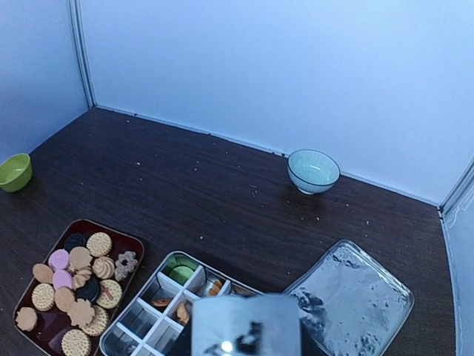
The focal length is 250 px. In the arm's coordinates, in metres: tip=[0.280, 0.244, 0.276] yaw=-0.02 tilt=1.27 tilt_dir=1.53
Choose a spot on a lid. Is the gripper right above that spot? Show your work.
Lid: pixel (354, 305)
Going straight down, the gripper lands: below the picture
Offset right in the picture ≈ 0.195 m
Offset up in the picture ≈ 0.087 m
Picture right, in the arm's axes = (cos(yaw), sin(yaw)) = (cos(-0.02), sin(-0.02)) = (1.000, -0.020)
Picture up, in the arm's axes = (-sin(yaw), cos(yaw)) = (0.020, 1.000)
Move = offset right · picture right + offset up · picture up = 0.195 · (1.000, -0.020) + 0.087 · (0.020, 1.000) = (0.197, 0.083) m
New position = tip + move = (0.280, 0.244) + (0.197, 0.083) = (0.477, 0.327) m
Length of the move = √(0.197² + 0.083²) = 0.214 m
Lined up (within 0.02 m)? 0.214 ≥ 0.02, so no
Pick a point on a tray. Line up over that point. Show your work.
Tray: pixel (53, 324)
Going straight down, the gripper lands: below the picture
Offset right in the picture ≈ -0.274 m
Offset up in the picture ≈ 0.019 m
Picture right, in the arm's axes = (cos(yaw), sin(yaw)) = (cos(-0.02), sin(-0.02)) = (1.000, -0.020)
Picture up, in the arm's axes = (-sin(yaw), cos(yaw)) = (0.020, 1.000)
Move = offset right · picture right + offset up · picture up = -0.274 · (1.000, -0.020) + 0.019 · (0.020, 1.000) = (-0.274, 0.024) m
New position = tip + move = (0.280, 0.244) + (-0.274, 0.024) = (0.006, 0.268) m
Length of the move = √((-0.274)² + 0.024²) = 0.275 m
Already lined up (within 0.02 m)? 0.275 ≥ 0.02, so no
